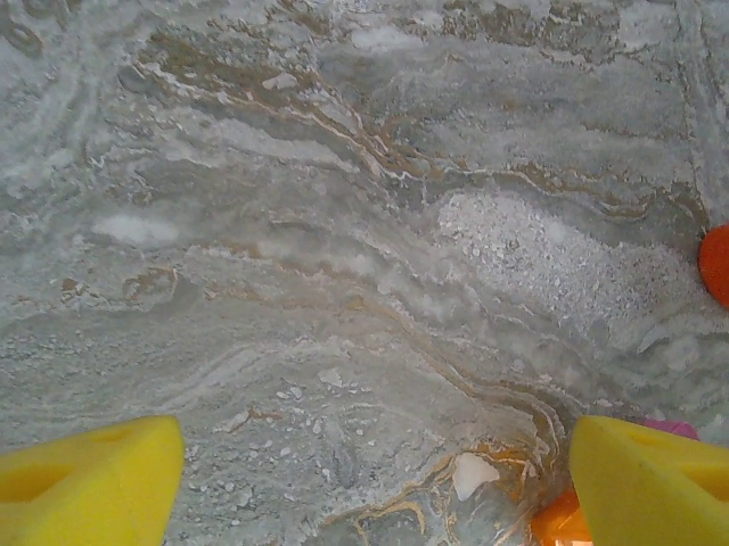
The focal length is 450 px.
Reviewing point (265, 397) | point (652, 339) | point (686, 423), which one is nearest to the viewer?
point (265, 397)

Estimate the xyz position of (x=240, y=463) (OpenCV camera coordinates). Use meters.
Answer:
(-0.052, 0.076, 0.178)

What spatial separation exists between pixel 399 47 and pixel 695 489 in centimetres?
23.3

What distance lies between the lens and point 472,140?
9.23 inches

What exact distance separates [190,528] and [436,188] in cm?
18.2

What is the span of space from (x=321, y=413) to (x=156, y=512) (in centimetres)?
11.1

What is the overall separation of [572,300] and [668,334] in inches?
2.31

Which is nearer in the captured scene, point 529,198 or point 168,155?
point 168,155

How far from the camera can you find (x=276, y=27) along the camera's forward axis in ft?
0.735

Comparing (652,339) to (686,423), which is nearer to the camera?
(686,423)

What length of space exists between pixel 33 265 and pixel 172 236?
5.4cm

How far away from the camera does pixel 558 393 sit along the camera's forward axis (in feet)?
0.702

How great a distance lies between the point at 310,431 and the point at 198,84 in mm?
166

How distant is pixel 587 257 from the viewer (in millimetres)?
234

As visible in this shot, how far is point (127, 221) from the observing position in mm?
188

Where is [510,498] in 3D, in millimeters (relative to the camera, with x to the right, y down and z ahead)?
(63, 101, 198)

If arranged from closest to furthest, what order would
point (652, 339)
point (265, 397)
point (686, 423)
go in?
point (265, 397)
point (686, 423)
point (652, 339)

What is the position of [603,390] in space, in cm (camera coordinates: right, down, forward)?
(11.5, 5.8, 21.9)

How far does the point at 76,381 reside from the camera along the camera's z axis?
0.172m

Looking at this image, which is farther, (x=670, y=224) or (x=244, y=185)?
(x=670, y=224)

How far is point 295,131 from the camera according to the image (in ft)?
0.702

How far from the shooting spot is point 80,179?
0.617ft

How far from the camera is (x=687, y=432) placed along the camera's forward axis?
0.203 meters
